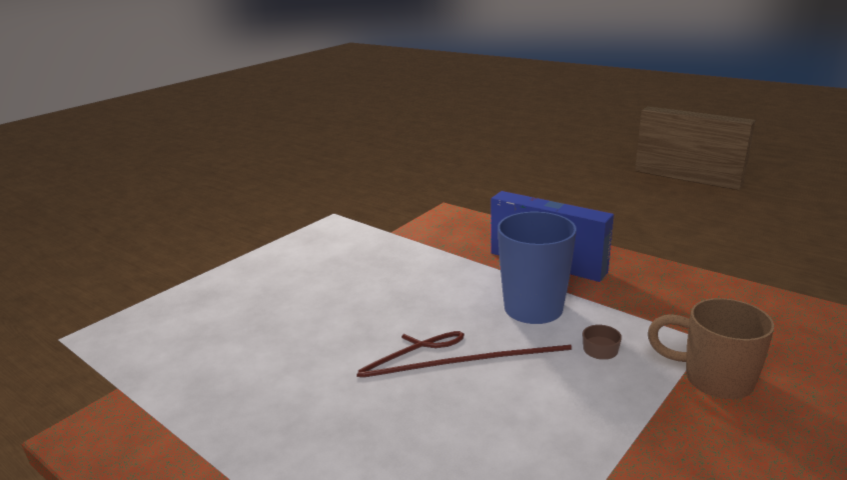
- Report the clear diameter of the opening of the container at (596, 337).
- 1.5 in
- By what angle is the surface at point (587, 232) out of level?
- 90 degrees
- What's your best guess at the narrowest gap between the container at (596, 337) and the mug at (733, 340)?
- 1.2 in
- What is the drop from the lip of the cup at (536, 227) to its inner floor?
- 4.1 in
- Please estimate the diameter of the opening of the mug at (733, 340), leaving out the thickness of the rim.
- 2.7 in
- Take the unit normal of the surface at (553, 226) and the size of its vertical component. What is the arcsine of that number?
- 3 degrees
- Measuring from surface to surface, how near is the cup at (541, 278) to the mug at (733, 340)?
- 4.4 in
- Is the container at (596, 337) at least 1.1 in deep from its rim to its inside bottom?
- No
